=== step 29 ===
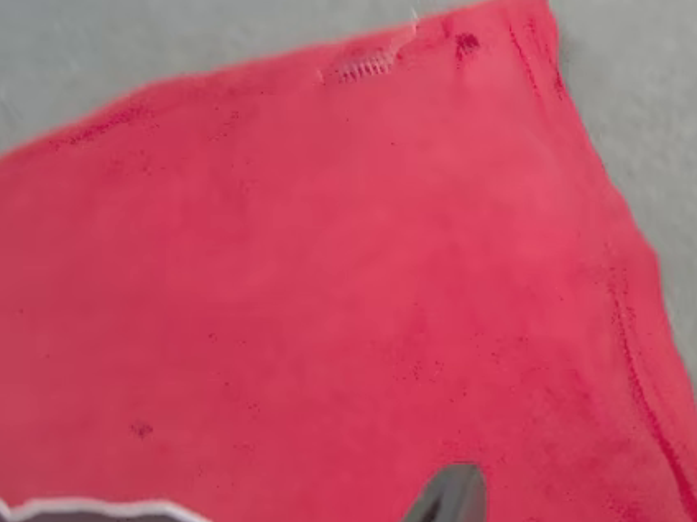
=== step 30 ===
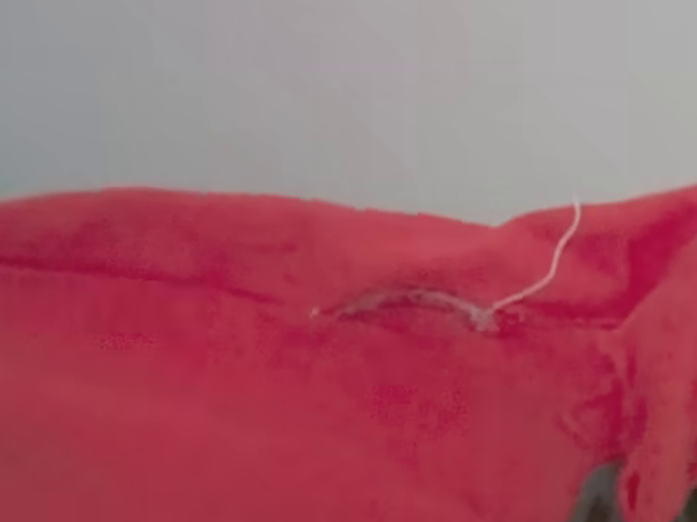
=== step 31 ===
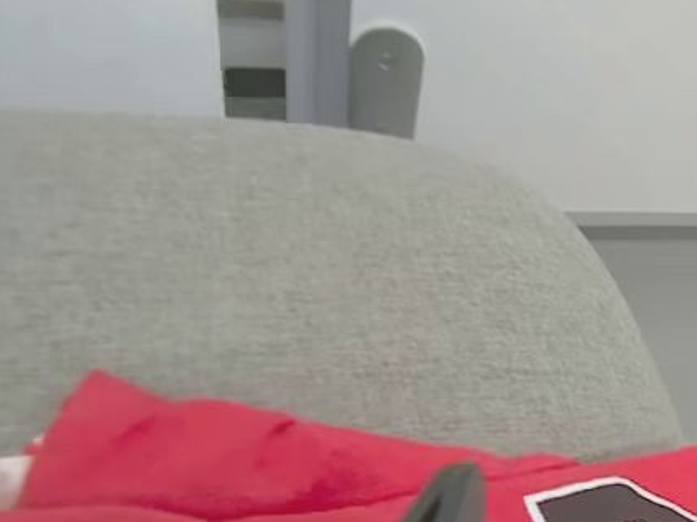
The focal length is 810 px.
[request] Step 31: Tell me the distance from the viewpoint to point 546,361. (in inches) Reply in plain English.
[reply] That's 11.7 inches.
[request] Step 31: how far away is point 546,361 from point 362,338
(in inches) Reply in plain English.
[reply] Estimated: 2.6 inches.
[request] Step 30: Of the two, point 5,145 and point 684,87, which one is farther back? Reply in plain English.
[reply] Point 5,145 is the farther one.
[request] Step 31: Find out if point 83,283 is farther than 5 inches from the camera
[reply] yes
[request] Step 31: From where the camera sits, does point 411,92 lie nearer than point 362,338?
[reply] no
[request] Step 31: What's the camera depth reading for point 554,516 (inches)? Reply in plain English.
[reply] About 8.5 inches.
